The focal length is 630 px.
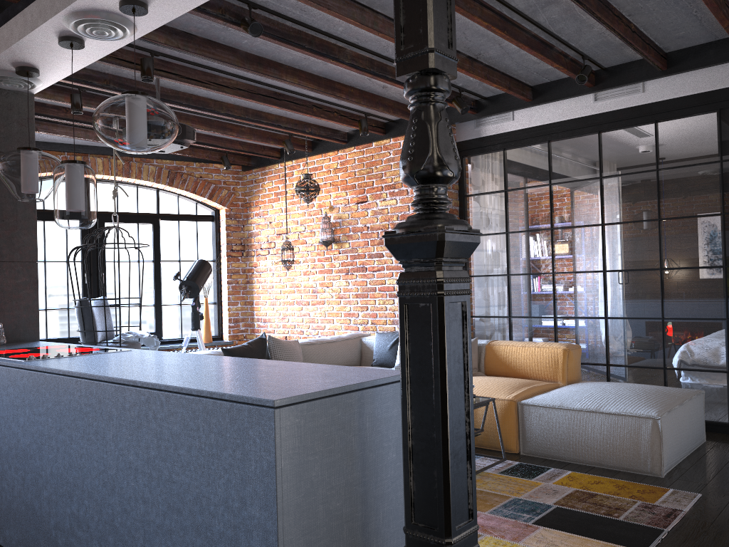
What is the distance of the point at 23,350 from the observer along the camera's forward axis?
129 inches

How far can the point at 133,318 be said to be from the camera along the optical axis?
42.6 meters

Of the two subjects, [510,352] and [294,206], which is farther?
[294,206]

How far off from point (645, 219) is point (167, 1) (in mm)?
3738

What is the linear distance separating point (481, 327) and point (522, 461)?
1.96 metres

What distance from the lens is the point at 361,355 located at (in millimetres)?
6017

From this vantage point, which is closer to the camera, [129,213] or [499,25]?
[499,25]

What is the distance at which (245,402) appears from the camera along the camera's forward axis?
1.68m

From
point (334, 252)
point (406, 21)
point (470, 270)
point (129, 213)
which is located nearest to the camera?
point (406, 21)

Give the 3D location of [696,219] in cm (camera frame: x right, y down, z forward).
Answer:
(243, -42, 461)

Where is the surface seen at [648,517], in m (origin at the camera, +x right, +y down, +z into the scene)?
(1.32, 1.12, 2.94)

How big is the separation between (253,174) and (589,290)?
424 centimetres

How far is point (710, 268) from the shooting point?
4554 mm

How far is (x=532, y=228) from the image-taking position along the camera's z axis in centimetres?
546

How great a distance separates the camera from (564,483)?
11.4 feet

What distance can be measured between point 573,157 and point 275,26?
2.73 meters

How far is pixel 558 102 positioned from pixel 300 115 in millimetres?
2282

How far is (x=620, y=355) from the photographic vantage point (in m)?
4.98

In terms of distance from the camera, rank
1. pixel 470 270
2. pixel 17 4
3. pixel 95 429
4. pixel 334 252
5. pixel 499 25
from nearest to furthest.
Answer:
1. pixel 95 429
2. pixel 17 4
3. pixel 499 25
4. pixel 470 270
5. pixel 334 252

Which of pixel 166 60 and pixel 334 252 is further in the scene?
pixel 334 252

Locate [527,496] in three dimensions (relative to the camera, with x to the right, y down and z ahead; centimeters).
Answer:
(85, 114, 329)

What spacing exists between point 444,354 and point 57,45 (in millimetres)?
2804

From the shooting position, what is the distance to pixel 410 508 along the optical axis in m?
1.68
